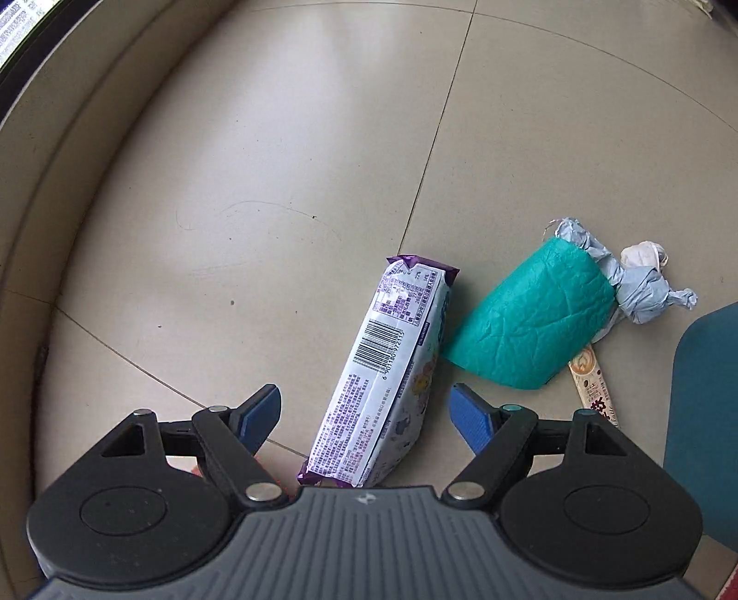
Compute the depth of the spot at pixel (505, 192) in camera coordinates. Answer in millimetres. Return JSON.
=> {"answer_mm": 299}
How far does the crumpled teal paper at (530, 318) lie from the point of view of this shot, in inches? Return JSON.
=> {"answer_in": 9.0}
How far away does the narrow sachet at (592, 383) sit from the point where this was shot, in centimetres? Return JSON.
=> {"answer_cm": 22.8}
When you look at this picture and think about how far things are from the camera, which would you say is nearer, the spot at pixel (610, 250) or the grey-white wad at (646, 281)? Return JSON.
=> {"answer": "grey-white wad at (646, 281)"}
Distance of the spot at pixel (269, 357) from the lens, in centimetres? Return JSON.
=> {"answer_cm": 30.5}
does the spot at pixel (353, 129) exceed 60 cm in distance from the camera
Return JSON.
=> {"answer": false}
